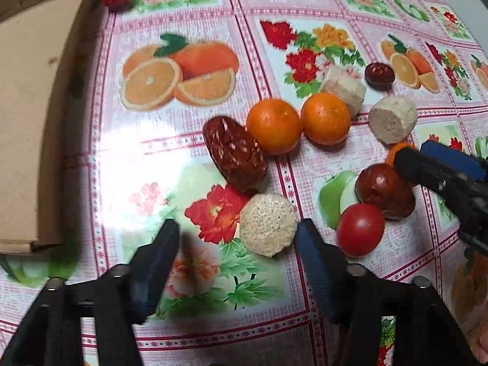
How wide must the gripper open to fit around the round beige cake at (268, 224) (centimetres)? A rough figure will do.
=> 3cm.
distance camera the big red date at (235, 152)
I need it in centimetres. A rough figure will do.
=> 12cm.
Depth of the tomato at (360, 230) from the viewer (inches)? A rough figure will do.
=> 5in.
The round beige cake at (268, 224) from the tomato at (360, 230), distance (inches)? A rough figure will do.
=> 2in.
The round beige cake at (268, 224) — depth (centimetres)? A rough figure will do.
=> 12cm.
